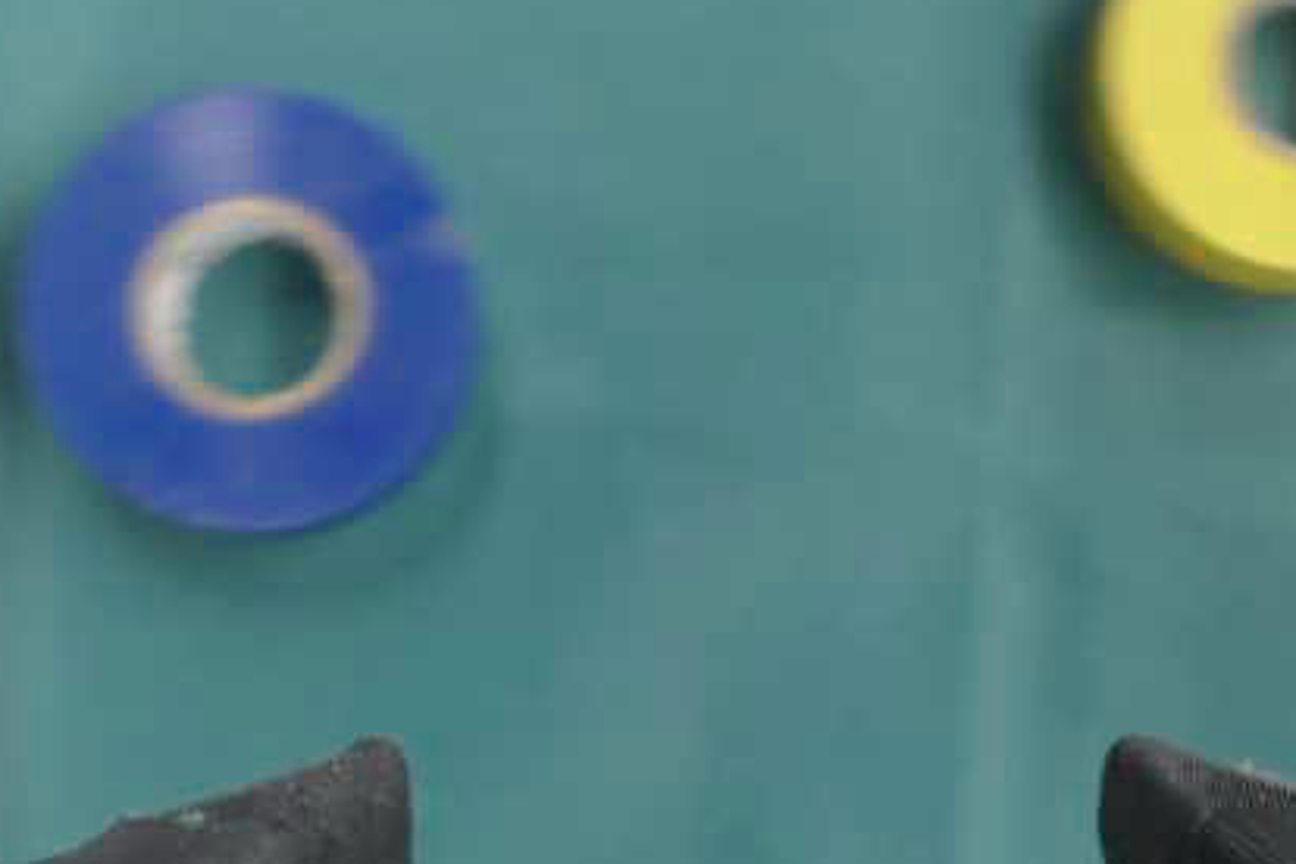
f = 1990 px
Input: Does the blue tape @ (x=230, y=151) measure less than 10 cm from side to side? Format: JSON
Output: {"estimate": true}
Input: The blue tape @ (x=230, y=151) is how far from the camera (centimeters)? Roughly is fine. Format: JSON
Output: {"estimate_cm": 34}
